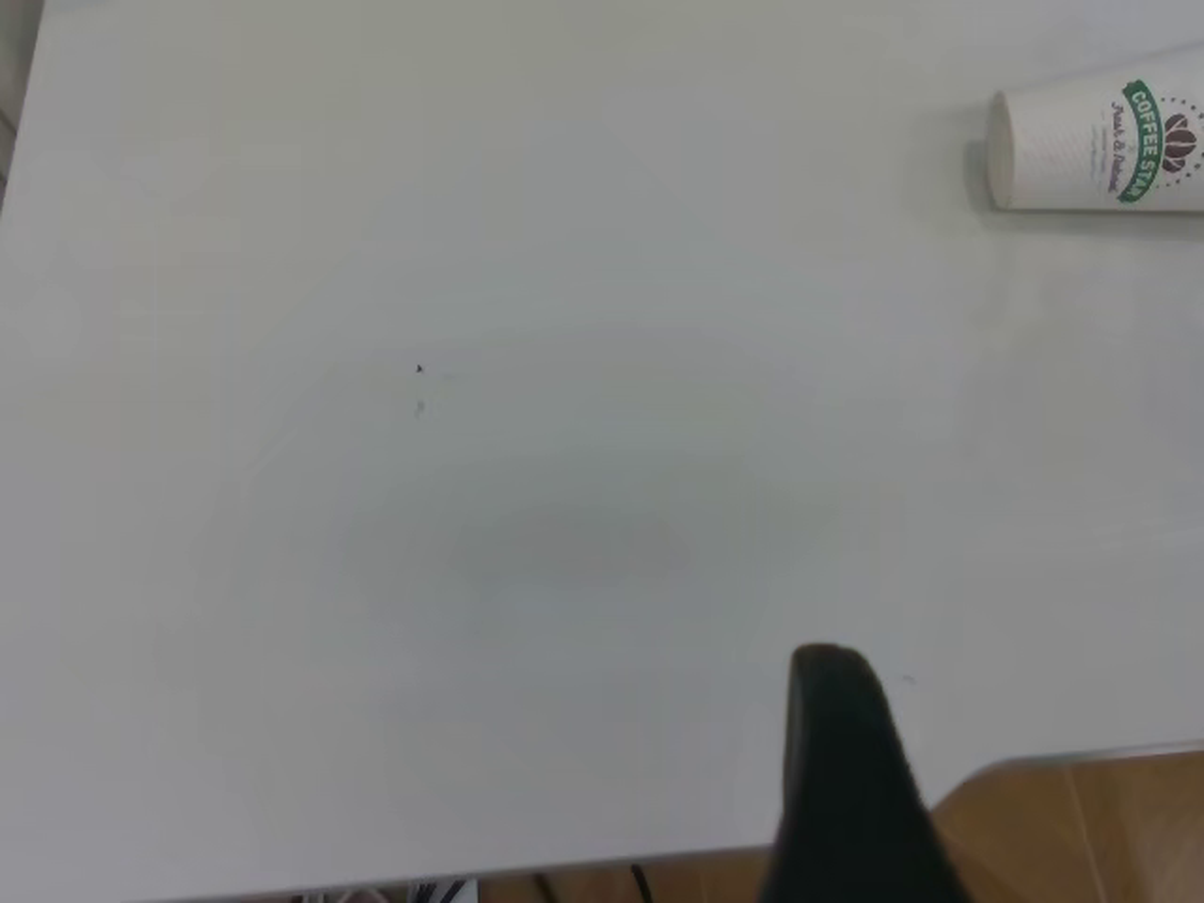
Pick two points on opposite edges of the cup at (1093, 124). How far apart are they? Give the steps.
Physical size ≈ 6.4 cm
Endpoints: (1093, 76), (1093, 211)
Size in the image = 211 - 76 = 135 px
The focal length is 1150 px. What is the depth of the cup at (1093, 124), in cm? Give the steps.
Depth = focal length · physical size / size in the image = 1150 · 6.4 / 135 = 54.5 cm
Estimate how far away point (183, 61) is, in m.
0.64
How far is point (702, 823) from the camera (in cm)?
45.7
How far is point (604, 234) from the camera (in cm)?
58.4
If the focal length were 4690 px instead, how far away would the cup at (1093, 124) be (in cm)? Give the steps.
Depth = focal length · physical size / size in the image = 4690 · 6.4 / 135 = 222.3 cm
